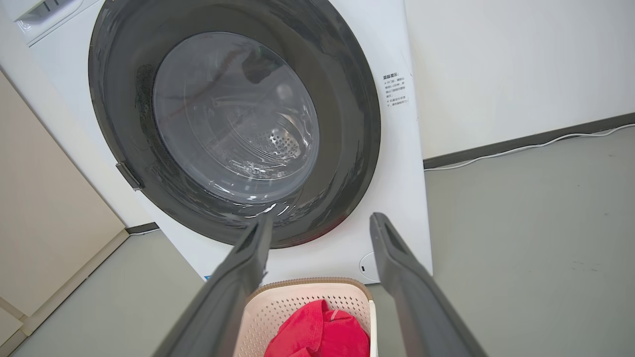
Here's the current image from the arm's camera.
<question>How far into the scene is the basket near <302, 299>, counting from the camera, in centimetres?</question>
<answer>48.6</answer>
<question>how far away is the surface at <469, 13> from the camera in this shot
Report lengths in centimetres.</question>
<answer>57.0</answer>
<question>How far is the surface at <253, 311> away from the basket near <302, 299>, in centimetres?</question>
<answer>11.8</answer>
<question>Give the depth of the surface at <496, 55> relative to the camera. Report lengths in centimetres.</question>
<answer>61.8</answer>
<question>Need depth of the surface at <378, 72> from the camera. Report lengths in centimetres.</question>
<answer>32.9</answer>
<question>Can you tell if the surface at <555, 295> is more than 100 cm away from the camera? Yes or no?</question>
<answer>No</answer>
